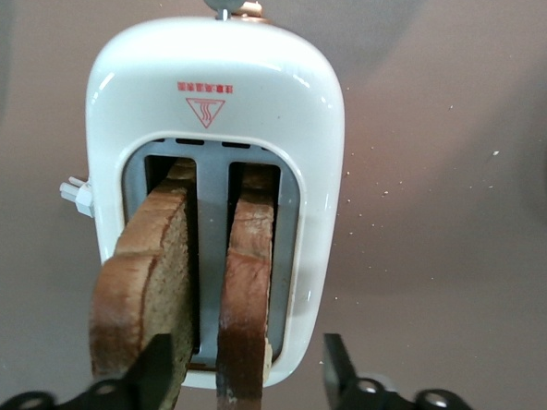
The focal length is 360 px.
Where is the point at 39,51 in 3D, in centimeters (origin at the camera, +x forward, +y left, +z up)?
(30.2, 19.9, 13.0)

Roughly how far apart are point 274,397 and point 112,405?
0.42m

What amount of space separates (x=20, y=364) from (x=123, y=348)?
17.80 inches

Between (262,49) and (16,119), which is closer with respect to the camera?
(262,49)

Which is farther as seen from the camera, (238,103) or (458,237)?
(458,237)

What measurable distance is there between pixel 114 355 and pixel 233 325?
4.4 cm

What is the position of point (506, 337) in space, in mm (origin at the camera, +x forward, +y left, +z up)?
(419, -276, -157)

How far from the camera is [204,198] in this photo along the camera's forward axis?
18.3 cm

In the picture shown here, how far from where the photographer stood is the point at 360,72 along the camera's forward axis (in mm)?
304

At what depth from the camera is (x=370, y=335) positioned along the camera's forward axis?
422 millimetres

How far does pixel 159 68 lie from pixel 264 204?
77 millimetres

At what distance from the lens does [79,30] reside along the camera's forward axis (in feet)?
0.97

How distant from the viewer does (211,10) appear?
11.30 inches

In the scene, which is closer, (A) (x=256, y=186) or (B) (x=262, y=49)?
(B) (x=262, y=49)

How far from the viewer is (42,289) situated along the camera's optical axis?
15.88 inches

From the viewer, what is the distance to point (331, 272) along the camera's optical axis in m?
0.39

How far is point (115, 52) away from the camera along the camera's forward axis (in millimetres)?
153

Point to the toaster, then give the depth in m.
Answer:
(215, 88), 0.154 m
